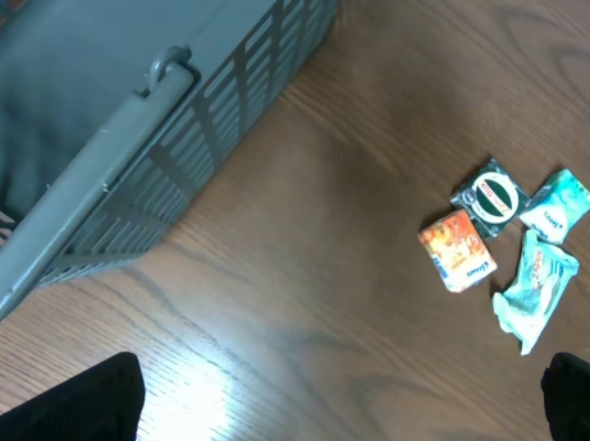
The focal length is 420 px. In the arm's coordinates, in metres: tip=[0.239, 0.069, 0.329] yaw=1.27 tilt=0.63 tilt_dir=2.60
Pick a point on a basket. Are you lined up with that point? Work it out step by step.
Basket: pixel (13, 243)
Going straight down, the gripper lands at: (281, 311)
Error right in the image ≈ -0.104 m
Error up in the image ≈ 0.035 m
Image right, in the arm's axes = (cos(yaw), sin(yaw)) = (cos(1.27), sin(1.27)) = (0.296, 0.955)
Image up, in the arm's axes = (-sin(yaw), cos(yaw)) = (-0.955, 0.296)
Move = error right * image right + error up * image up = -0.104 * (0.296, 0.955) + 0.035 * (-0.955, 0.296) = (-0.064, -0.089) m
New position = tip + move = (0.239, 0.069) + (-0.064, -0.089) = (0.175, -0.020) m
Distance to move = sqrt((-0.064)^2 + (-0.089)^2) = 0.110 m
Lined up (within 0.02 m)? 0.110 >= 0.02, so no
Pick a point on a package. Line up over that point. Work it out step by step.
Package: pixel (525, 304)
Going straight down, the gripper lands at: (281, 311)
Error right in the image ≈ 0.255 m
Error up in the image ≈ 0.008 m
Image right, in the arm's axes = (cos(yaw), sin(yaw)) = (cos(1.27), sin(1.27)) = (0.296, 0.955)
Image up, in the arm's axes = (-sin(yaw), cos(yaw)) = (-0.955, 0.296)
Move = error right * image right + error up * image up = 0.255 * (0.296, 0.955) + 0.008 * (-0.955, 0.296) = (0.068, 0.246) m
New position = tip + move = (0.239, 0.069) + (0.068, 0.246) = (0.307, 0.315) m
Distance to move = sqrt(0.068^2 + 0.246^2) = 0.255 m
Lined up before the move (within 0.02 m)? 0.255 >= 0.02, so no
